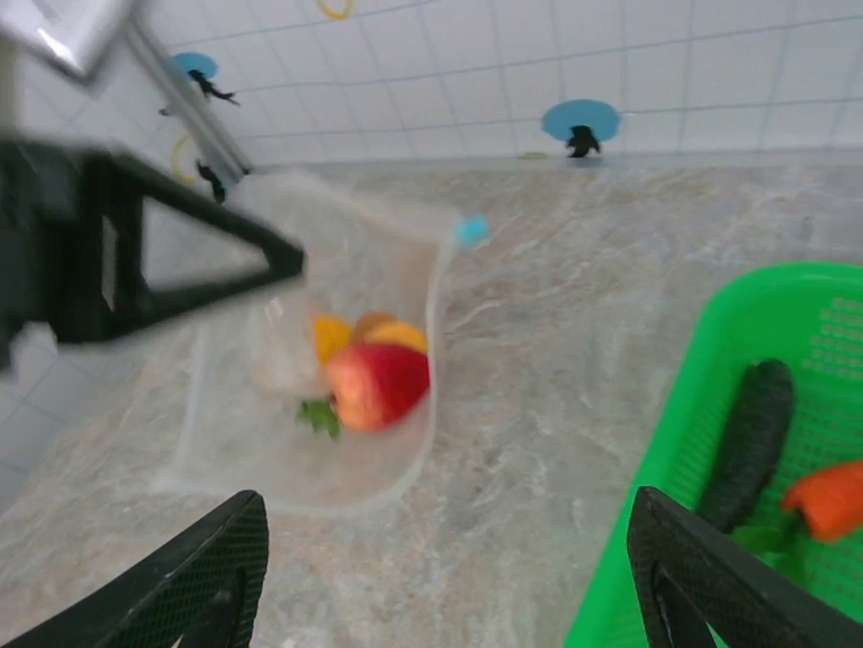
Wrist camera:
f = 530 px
The green basket at pixel <796, 313> stays put; if you carried the red fruit at pixel <379, 381> there, would you move it right or left across the image? Return JSON.
=> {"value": "right"}
Is the straight-line distance from the robot's fingertips to the carrot at most 60 centimeters? Return JSON.
=> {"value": true}
To put the carrot at the red fruit at pixel <379, 381>, which way in the frame must it move? Answer with up or down. Return JSON.
=> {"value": "up"}
Say whether the carrot appears up or down from the green basket at pixel <796, 313> in the image. Return JSON.
=> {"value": "down"}
With a forward move of 54 centimeters, do the fingertips end up beyond where they'd be level with the green basket at pixel <796, 313>? Return JSON.
=> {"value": true}
